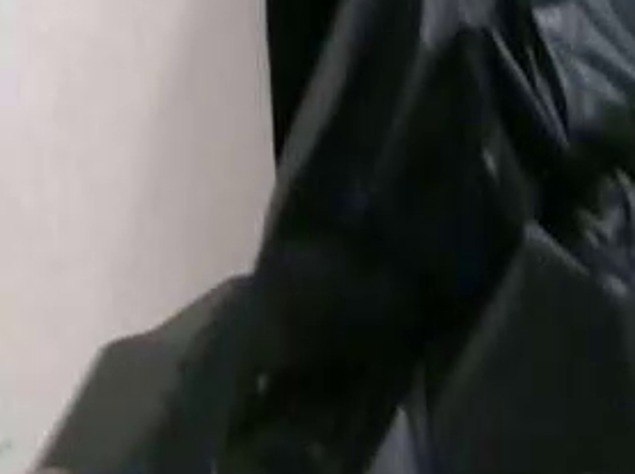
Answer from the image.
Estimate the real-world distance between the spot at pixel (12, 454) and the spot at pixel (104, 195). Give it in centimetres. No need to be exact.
About 10 centimetres

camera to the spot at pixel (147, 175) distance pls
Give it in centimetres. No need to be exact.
About 32 centimetres

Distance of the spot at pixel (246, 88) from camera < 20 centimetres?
No

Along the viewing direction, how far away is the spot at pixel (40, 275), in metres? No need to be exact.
About 0.32 metres

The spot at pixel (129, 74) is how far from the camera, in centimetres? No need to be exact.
About 31 centimetres

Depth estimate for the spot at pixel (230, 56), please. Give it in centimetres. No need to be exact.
About 31 centimetres

